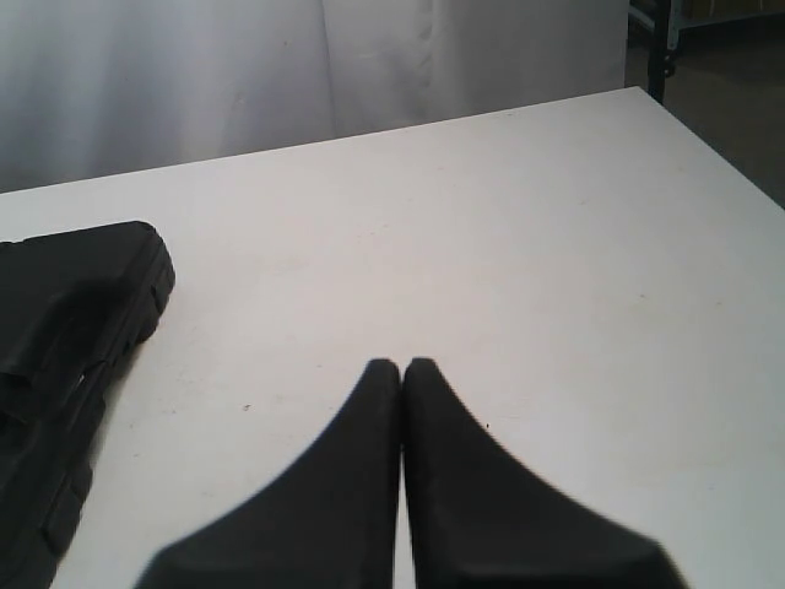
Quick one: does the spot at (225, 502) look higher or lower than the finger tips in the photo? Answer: lower
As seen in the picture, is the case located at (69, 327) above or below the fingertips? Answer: above
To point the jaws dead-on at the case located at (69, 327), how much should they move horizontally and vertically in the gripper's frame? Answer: 20.7 cm to the left; 10.0 cm down
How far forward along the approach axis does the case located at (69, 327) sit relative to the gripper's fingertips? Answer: ~25.9 cm
